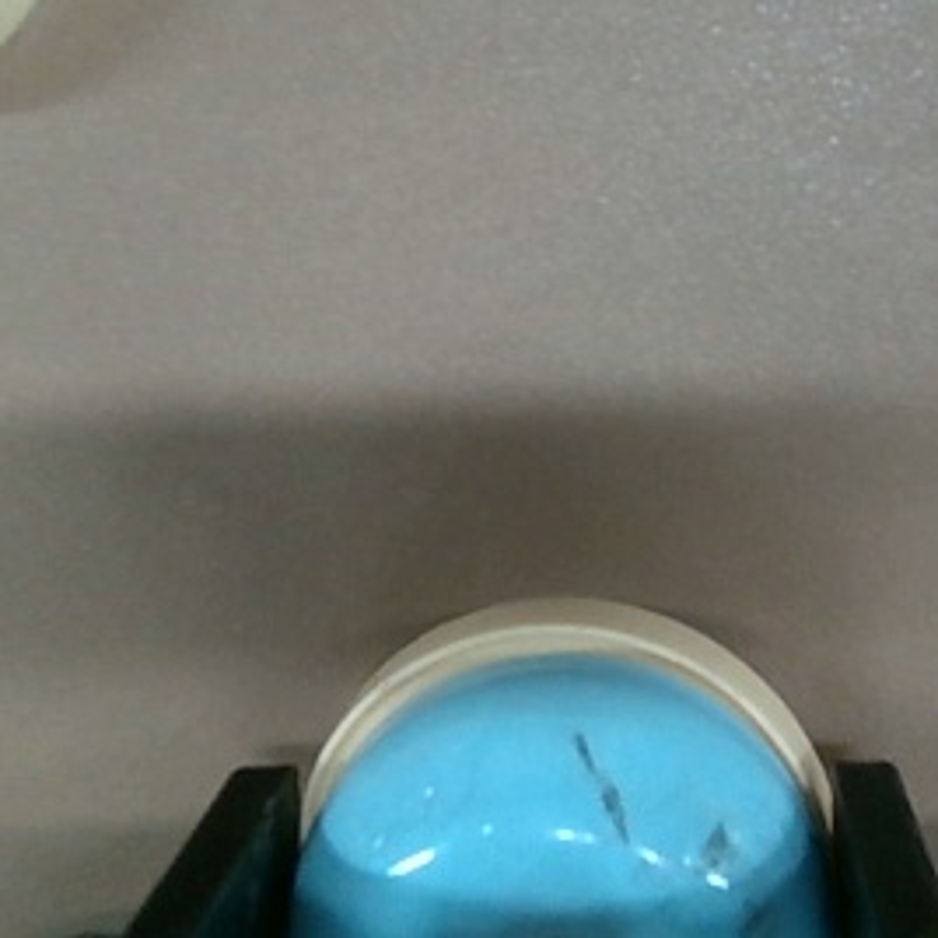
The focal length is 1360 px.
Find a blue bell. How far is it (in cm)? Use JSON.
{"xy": [561, 922], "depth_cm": 12.5}
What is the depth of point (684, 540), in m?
0.161
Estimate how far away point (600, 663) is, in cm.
14.3
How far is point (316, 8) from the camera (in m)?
0.159
